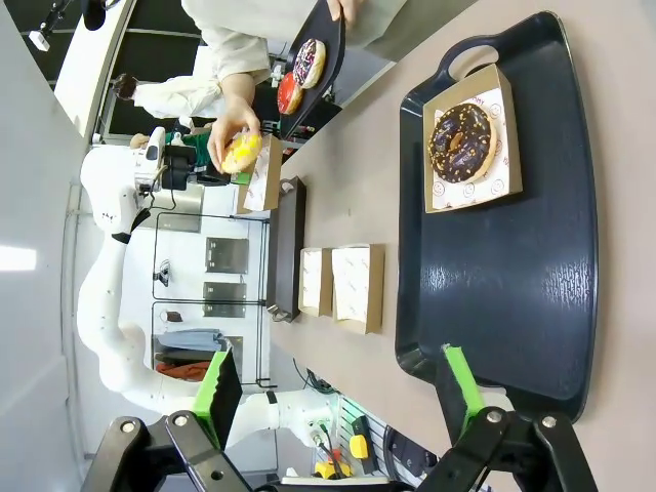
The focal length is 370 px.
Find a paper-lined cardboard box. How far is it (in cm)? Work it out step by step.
Location: (315, 282)
Endpoints: (315, 248), (315, 316)
Apparent size = 316 - 248 = 68 px
True size: about 14.7 cm
Depth = focal length * true size / apparent size = 370 * 14.7 / 68 = 80.0 cm
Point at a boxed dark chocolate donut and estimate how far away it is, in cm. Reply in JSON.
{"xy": [473, 168], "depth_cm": 36.2}
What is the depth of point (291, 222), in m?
1.04
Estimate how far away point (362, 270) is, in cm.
62.3
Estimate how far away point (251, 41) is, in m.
0.71
